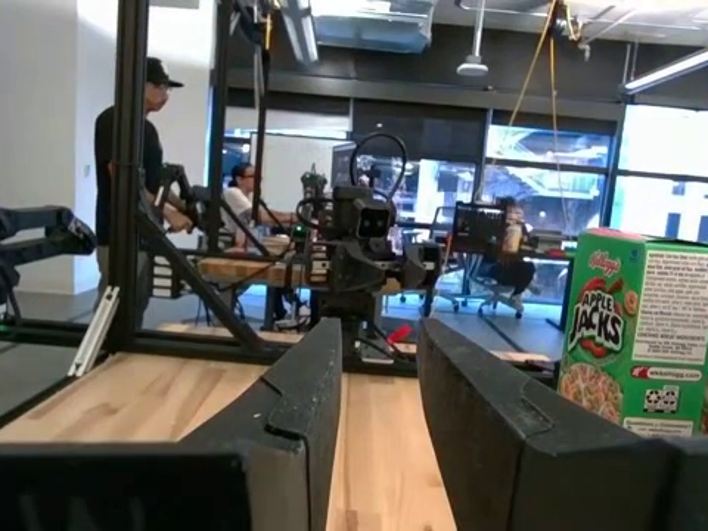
* **depth of the spot at pixel 64,78:** 3.50 m
* **camera-to-spot at pixel 634,55 distance:** 4.49 m
* **the spot at pixel 562,236 distance to camera:** 4.65 m
* **range to the spot at pixel 692,192:** 4.65 m
* **depth to the spot at pixel 605,68:** 4.52 m
* **line length the spot at pixel 64,78 to the spot at pixel 634,55:** 4.88 m
* **larger camera distance the spot at pixel 642,286 or the spot at pixel 379,214:** the spot at pixel 379,214
